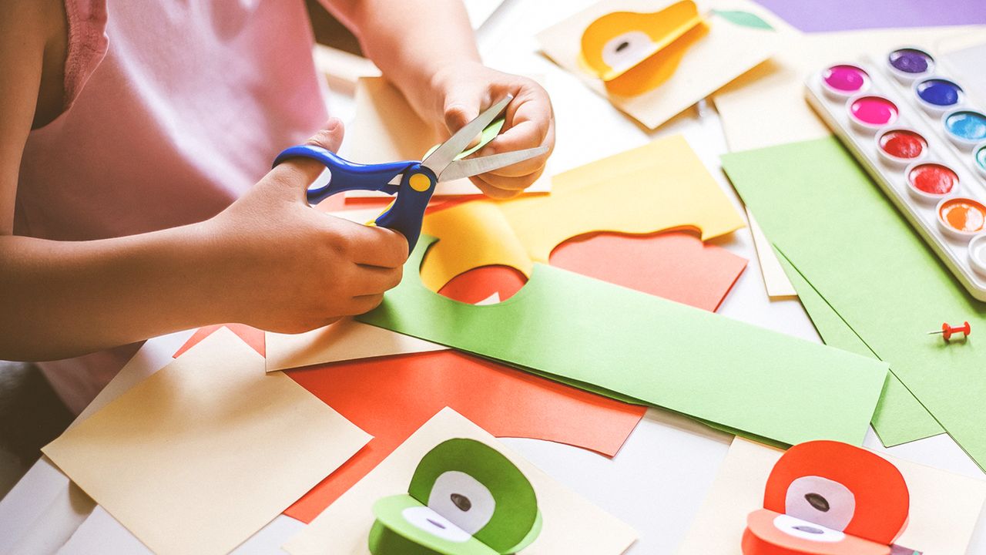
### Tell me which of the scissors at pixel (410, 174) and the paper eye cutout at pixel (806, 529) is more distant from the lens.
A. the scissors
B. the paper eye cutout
A.

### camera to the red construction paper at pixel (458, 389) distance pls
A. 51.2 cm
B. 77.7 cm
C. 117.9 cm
A.

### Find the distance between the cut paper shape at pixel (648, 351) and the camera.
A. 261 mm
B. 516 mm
B.

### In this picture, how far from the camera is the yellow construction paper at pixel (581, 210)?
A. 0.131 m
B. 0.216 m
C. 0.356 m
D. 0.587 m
D.

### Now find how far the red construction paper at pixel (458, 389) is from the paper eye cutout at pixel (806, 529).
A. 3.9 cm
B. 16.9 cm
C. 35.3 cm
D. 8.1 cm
B.

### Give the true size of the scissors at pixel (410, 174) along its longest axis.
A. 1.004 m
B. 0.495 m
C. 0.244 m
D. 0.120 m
D.

